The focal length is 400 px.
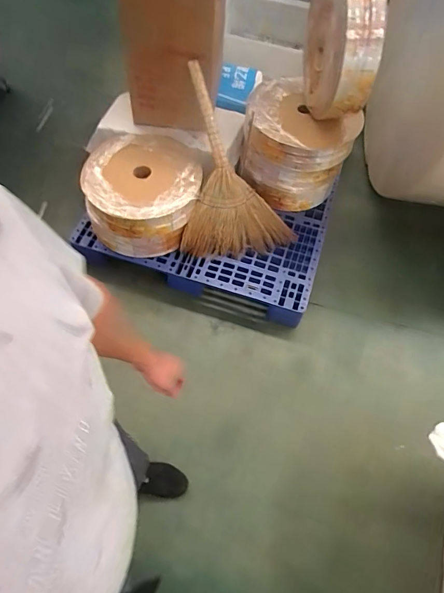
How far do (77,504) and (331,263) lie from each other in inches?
71.52

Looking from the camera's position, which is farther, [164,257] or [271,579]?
[164,257]

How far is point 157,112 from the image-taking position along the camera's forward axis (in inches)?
68.79

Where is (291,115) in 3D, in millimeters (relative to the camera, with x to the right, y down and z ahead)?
(302, -788, 1739)

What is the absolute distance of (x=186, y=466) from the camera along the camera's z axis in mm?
1481

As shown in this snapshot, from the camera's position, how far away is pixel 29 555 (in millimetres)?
258

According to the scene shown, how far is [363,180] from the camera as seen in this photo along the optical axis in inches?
88.72

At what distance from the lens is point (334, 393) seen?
5.483 feet

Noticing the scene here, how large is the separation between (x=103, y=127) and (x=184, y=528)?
1.702 meters

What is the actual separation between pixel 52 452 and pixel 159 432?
4.341 ft

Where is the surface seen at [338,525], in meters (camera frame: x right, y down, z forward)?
(0.410, 0.804, 1.404)

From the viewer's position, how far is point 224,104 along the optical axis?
6.422 ft

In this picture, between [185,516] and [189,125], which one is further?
[189,125]

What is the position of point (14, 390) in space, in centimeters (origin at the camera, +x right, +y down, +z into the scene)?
(-13.7, 6.2, 26.4)

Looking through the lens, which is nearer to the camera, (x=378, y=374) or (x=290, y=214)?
(x=378, y=374)

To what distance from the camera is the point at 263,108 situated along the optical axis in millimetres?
1705

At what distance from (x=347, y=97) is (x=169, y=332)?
1.159 metres

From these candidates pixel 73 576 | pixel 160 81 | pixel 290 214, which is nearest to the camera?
pixel 73 576

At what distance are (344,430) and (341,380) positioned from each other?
0.205m

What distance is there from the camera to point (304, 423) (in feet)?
5.308

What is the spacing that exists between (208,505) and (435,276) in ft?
4.972

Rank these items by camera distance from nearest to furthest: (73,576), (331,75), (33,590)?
(33,590), (73,576), (331,75)

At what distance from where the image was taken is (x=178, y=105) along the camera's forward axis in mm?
1688
